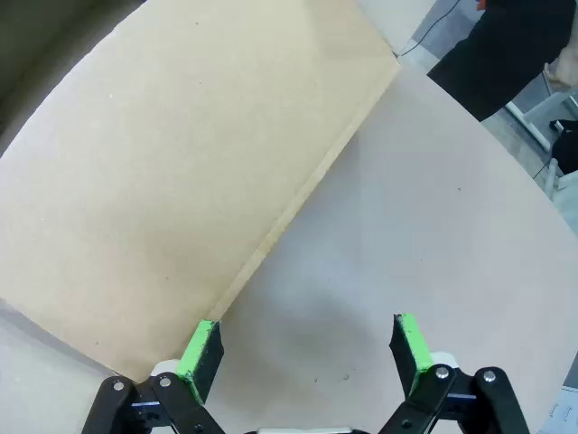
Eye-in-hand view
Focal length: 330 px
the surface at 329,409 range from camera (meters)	0.25
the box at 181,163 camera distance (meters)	0.13
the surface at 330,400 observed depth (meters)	0.25
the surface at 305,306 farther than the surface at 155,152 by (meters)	0.14
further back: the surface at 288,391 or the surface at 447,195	surface at 447,195
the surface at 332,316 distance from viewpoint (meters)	0.26
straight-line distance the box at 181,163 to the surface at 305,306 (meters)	0.17
